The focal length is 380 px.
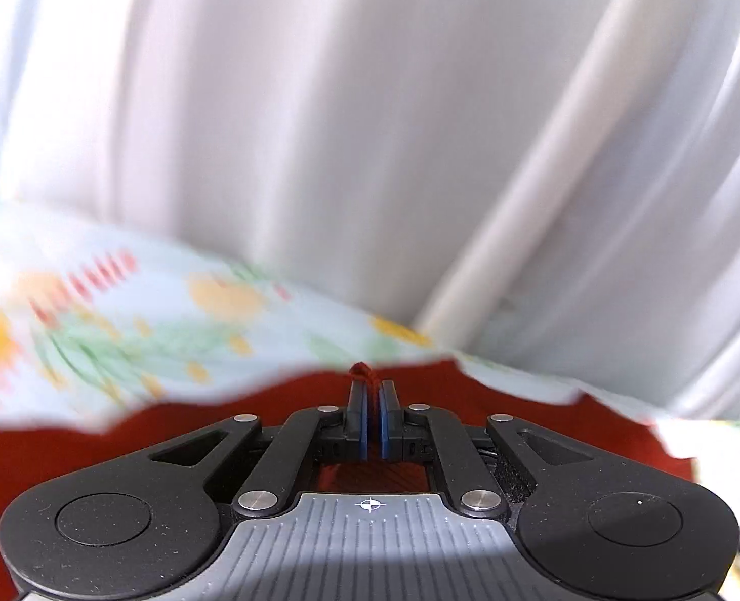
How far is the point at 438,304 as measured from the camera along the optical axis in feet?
1.224

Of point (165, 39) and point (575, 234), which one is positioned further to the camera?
point (575, 234)

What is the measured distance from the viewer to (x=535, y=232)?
30.4 centimetres

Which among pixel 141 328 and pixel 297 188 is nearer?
pixel 141 328

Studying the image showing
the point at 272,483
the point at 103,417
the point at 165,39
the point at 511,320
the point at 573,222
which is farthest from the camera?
the point at 511,320

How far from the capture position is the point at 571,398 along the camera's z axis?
347 mm

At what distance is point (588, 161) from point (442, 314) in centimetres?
20.5

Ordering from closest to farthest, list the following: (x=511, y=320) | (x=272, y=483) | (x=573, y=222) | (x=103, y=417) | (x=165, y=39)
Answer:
(x=272, y=483)
(x=103, y=417)
(x=165, y=39)
(x=573, y=222)
(x=511, y=320)

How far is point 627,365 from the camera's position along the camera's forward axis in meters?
0.432

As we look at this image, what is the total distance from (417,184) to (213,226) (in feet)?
0.692

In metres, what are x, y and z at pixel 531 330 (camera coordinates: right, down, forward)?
(0.190, 0.035, 0.415)

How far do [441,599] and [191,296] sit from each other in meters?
0.298

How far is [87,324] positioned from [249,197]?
7.52 inches

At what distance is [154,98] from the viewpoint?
27.8cm

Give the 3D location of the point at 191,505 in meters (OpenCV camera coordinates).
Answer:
(-0.032, 0.037, 0.056)

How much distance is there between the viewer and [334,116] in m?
0.282

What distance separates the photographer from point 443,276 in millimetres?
371

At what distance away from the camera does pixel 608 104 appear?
0.760 feet

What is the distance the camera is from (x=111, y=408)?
190 millimetres

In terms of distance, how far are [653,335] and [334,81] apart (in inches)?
18.95

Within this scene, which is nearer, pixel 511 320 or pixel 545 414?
pixel 545 414

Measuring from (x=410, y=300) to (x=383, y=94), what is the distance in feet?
0.677

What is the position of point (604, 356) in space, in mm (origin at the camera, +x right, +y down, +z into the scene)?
(311, 74, 428)
